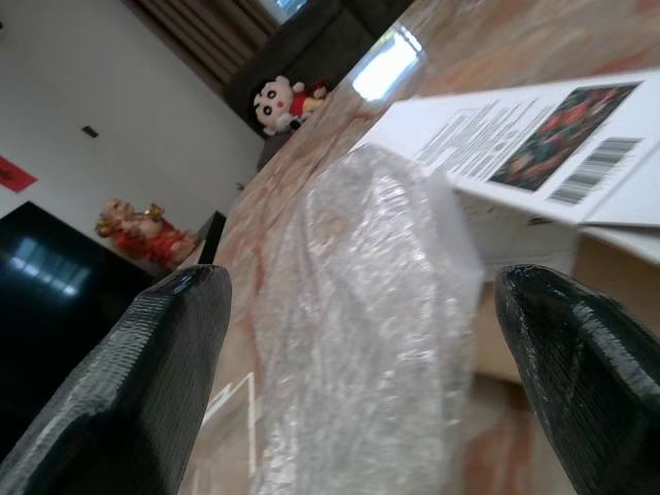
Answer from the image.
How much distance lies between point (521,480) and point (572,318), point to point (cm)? 9.8 centimeters
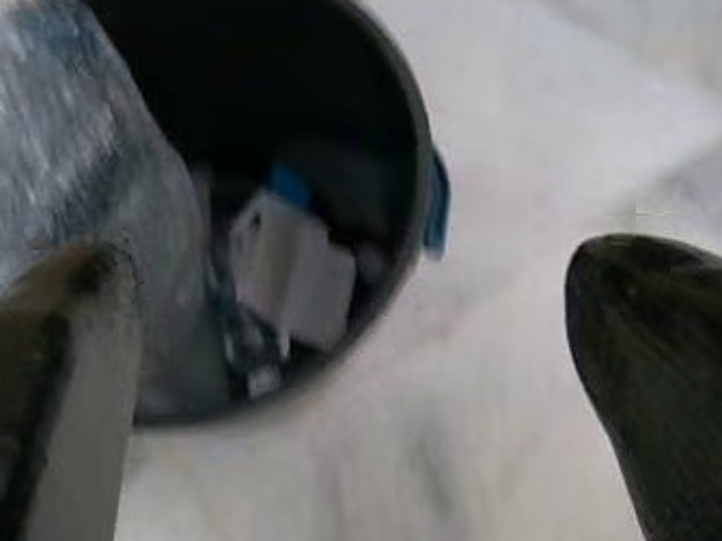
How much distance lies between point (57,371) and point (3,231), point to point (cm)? 43.7 centimeters
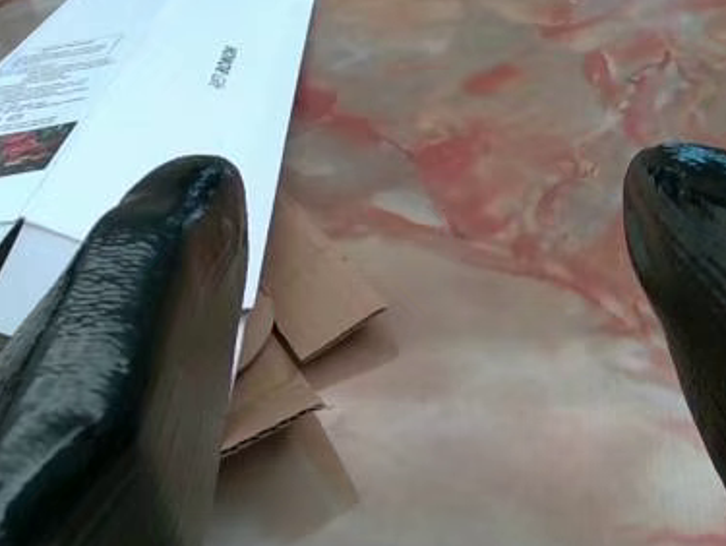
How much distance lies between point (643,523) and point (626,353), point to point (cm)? 4.3 centimeters
